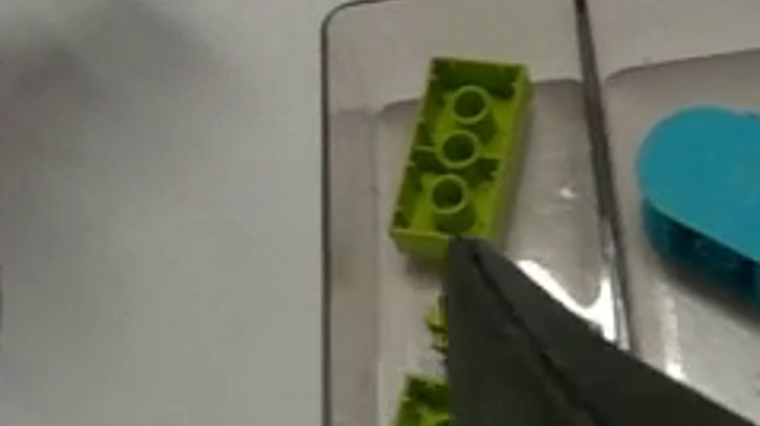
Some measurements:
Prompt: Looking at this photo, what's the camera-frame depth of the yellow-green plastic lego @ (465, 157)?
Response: 405 millimeters

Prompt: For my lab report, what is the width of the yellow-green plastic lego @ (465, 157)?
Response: 34 millimeters

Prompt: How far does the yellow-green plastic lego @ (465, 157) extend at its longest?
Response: 67 millimeters

